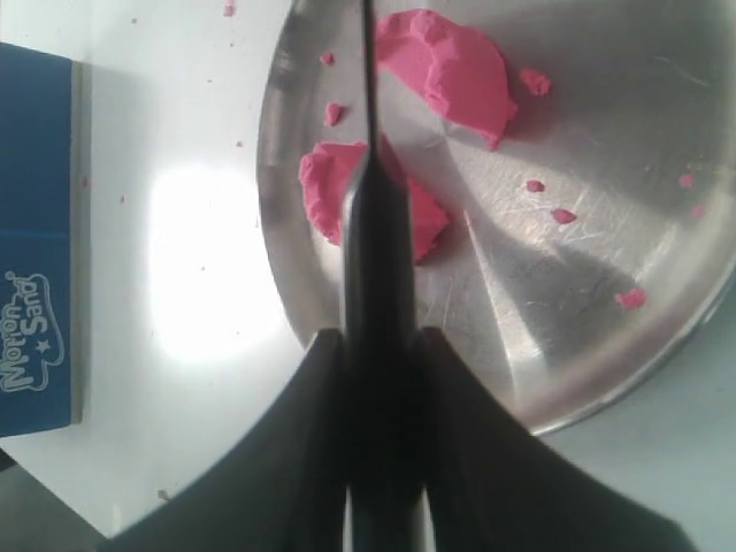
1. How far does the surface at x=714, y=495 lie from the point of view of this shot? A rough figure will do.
~17 cm
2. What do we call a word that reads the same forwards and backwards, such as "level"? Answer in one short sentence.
Such a word is called a palindrome.
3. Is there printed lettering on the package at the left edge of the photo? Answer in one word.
Yes
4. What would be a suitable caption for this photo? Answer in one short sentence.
Pink crumbly lumps sit on a round metal dish on a white surface.
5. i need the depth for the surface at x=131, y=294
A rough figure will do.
~49 cm
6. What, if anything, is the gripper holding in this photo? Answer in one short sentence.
It is holding a dark, long-handled tool with a thin far end.
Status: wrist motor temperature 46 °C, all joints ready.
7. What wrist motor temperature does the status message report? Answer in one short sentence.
The wrist motor temperature is reported as 46 °C.
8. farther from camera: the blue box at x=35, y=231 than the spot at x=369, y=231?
Yes
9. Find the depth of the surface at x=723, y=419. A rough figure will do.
~17 cm
